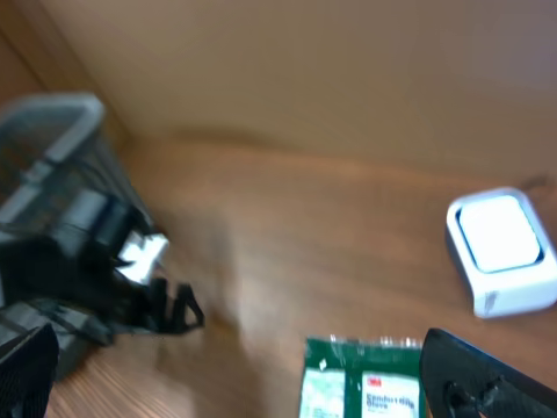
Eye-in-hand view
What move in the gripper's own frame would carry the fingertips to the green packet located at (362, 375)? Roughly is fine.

Right by 0.15 meters, down by 0.30 meters and forward by 0.25 meters.

